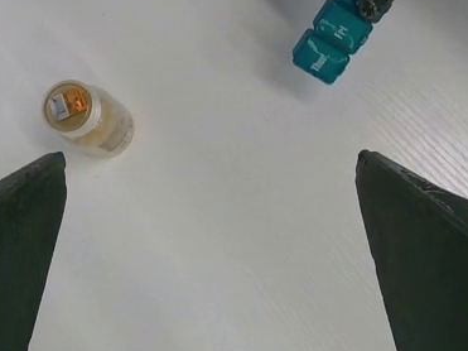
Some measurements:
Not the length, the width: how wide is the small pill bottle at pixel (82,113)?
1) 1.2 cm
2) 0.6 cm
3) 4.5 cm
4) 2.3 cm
3
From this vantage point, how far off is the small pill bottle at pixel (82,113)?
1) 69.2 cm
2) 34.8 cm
2
